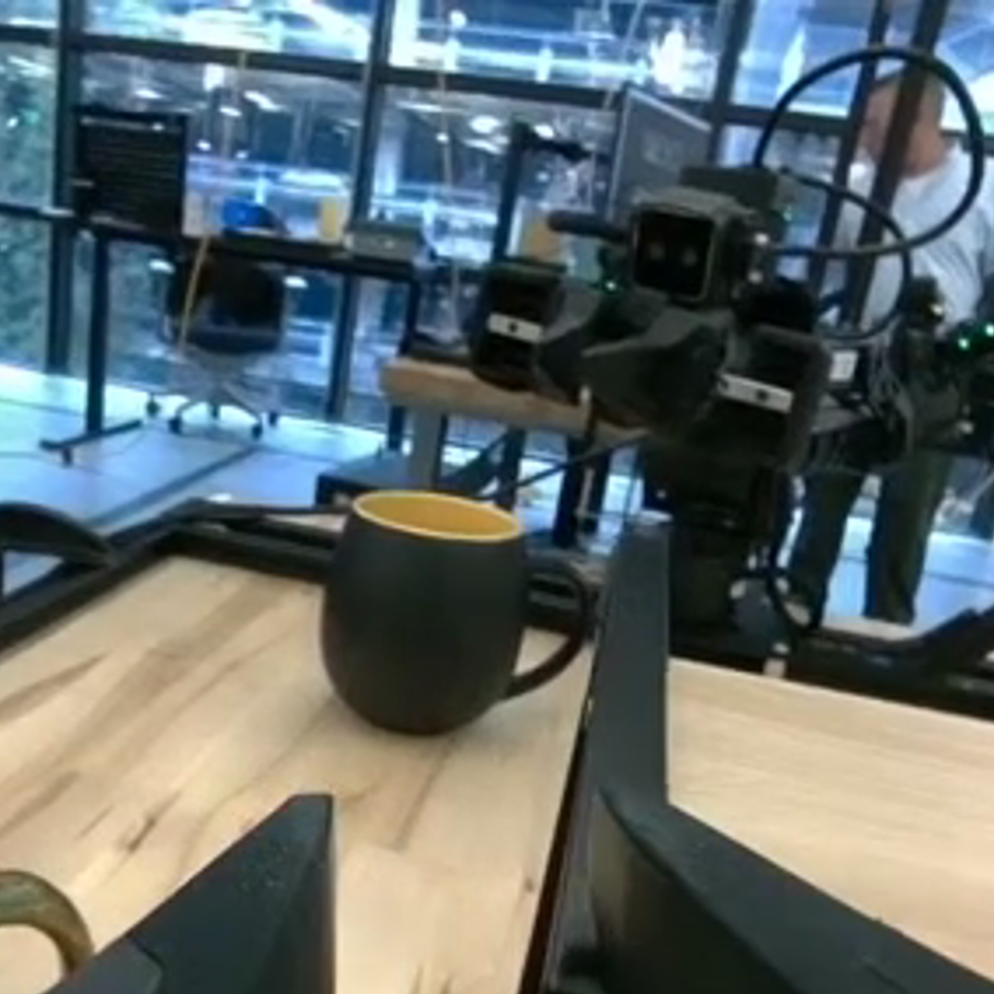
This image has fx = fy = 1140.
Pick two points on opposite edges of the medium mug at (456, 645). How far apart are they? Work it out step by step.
Physical size ~ 12.7 cm
Endpoints: (456, 498), (456, 729)
Size in the image = 729 - 498 = 231 px
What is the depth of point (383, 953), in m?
0.41
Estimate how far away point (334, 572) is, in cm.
60.2
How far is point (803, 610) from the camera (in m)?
0.77
